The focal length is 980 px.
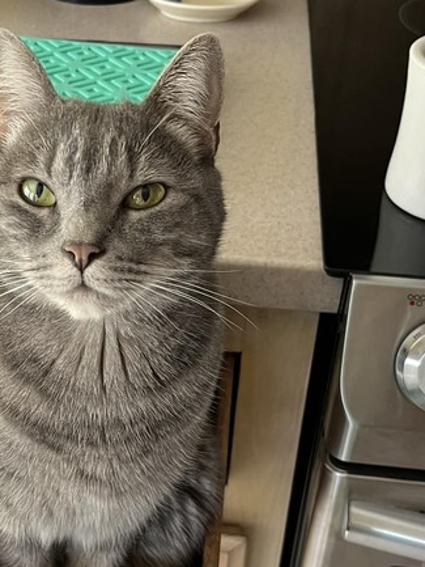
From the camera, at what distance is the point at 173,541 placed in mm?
937

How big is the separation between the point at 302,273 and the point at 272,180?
0.15 meters

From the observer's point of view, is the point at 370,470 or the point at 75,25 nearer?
the point at 370,470

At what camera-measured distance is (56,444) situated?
79 centimetres

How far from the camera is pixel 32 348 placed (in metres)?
0.79

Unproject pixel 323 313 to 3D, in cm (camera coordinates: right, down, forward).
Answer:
(10, 3, 91)

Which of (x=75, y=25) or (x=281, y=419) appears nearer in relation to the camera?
(x=281, y=419)

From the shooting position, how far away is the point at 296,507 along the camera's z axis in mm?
1062

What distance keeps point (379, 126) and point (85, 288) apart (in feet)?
1.36

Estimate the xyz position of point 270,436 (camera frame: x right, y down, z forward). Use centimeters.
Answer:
(6, 15, 96)

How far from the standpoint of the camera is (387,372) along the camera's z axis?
0.79 m

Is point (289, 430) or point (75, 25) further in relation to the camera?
point (75, 25)

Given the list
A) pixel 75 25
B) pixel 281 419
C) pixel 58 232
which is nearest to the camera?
pixel 58 232

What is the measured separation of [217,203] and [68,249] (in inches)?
5.6

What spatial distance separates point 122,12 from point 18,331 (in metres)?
0.58

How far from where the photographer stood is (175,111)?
2.56 ft

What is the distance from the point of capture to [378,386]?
796 millimetres

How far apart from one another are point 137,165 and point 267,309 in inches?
7.9

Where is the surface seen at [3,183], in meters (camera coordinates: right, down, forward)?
(-0.17, -0.08, 0.78)

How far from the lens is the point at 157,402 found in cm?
80

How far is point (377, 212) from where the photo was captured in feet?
2.81

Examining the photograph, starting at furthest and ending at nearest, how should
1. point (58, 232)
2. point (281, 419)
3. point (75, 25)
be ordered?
point (75, 25) → point (281, 419) → point (58, 232)

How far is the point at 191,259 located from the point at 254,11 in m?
0.58
